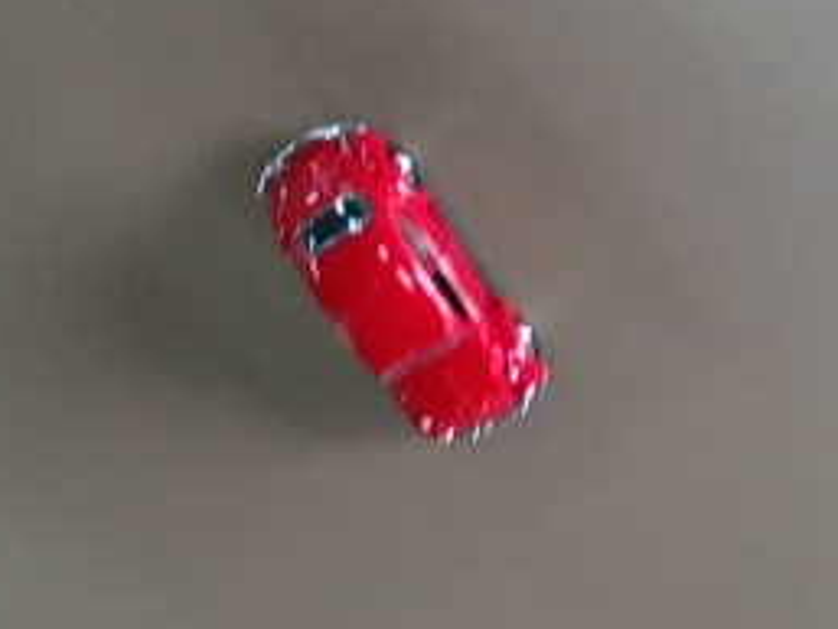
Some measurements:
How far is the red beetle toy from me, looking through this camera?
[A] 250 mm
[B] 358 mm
B
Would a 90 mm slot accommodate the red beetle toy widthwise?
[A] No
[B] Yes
B
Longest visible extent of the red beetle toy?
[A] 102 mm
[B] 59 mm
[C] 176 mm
A
